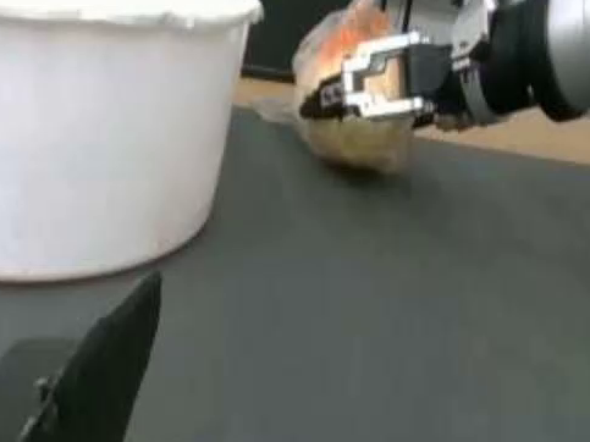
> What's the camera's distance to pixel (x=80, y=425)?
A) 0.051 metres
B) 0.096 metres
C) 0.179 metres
B
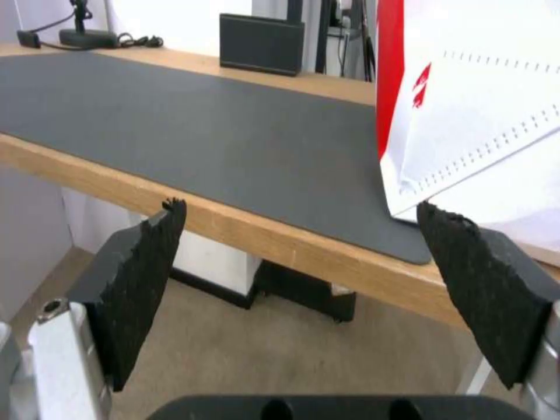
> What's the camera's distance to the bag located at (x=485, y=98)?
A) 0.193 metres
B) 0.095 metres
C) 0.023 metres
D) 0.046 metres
A
